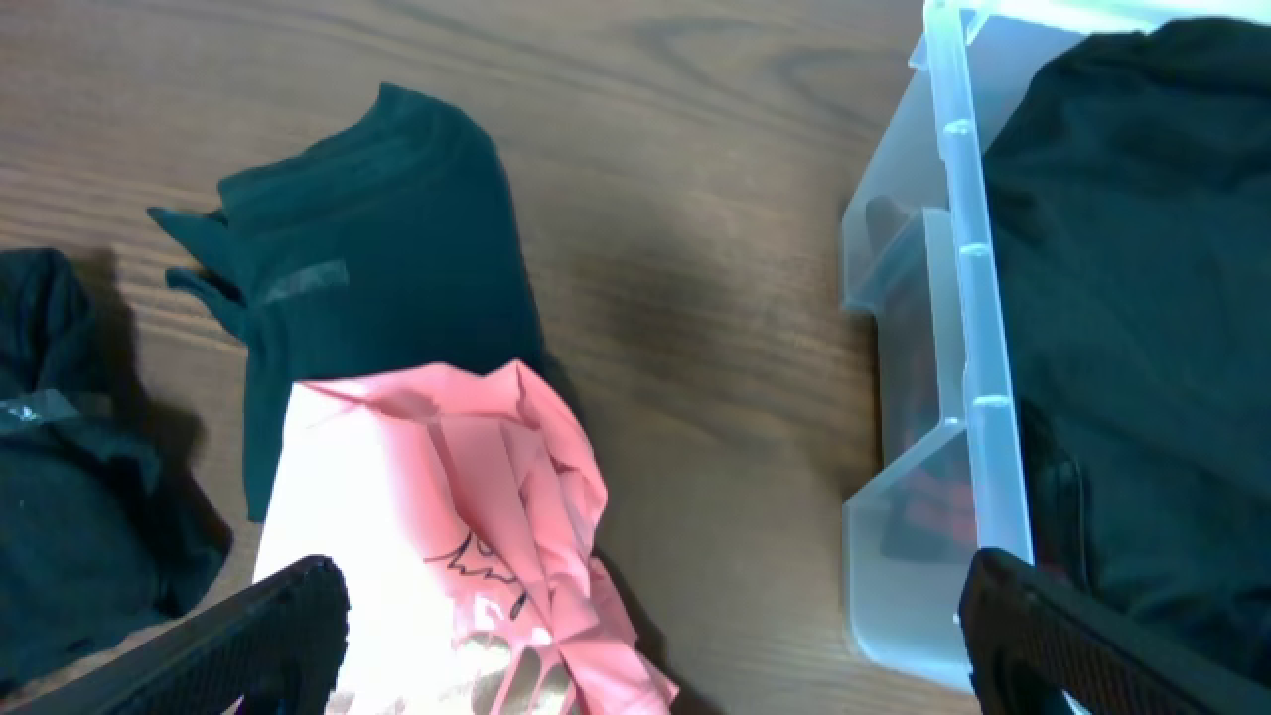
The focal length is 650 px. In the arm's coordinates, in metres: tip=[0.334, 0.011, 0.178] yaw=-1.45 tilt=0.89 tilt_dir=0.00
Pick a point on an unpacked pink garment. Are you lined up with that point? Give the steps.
Unpacked pink garment: pixel (439, 485)
Going straight down, the gripper lands at: (575, 624)
Error right in the picture ~ -0.048 m
Error up in the picture ~ 0.041 m
Picture right, in the arm's axes = (cos(yaw), sin(yaw)) = (cos(-1.45), sin(-1.45)) = (0.121, -0.993)
Picture up, in the arm's axes = (-sin(yaw), cos(yaw)) = (0.993, 0.121)
Move = error right * picture right + error up * picture up = -0.048 * (0.121, -0.993) + 0.041 * (0.993, 0.121) = (0.035, 0.053) m
Goal = tip + move = (0.334, 0.011) + (0.035, 0.053) = (0.369, 0.064) m
Length of the move = sqrt(0.035**2 + 0.053**2) = 0.064 m
Lined up (within 0.02 m)? 0.064 >= 0.02, so no
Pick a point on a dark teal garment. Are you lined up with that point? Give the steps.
Dark teal garment: pixel (364, 281)
Going straight down, the gripper lands at: (575, 624)
Error right in the picture ~ -0.096 m
Error up in the picture ~ 0.136 m
Picture right, in the arm's axes = (cos(yaw), sin(yaw)) = (cos(-1.45), sin(-1.45)) = (0.121, -0.993)
Picture up, in the arm's axes = (-sin(yaw), cos(yaw)) = (0.993, 0.121)
Move = error right * picture right + error up * picture up = -0.096 * (0.121, -0.993) + 0.136 * (0.993, 0.121) = (0.123, 0.112) m
Goal = tip + move = (0.334, 0.011) + (0.123, 0.112) = (0.457, 0.123) m
Length of the move = sqrt(0.123**2 + 0.112**2) = 0.166 m
Lined up (within 0.02 m)? 0.166 >= 0.02, so no
